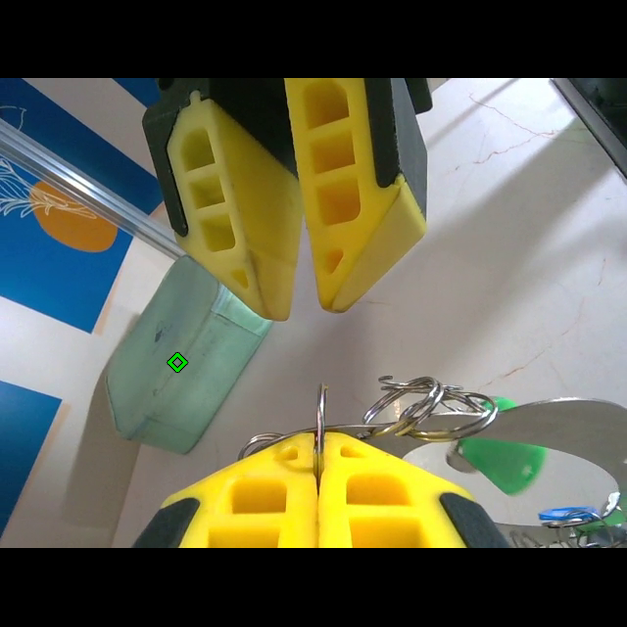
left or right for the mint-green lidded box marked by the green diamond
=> Left
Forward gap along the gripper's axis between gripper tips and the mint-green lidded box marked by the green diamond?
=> 33.4 cm
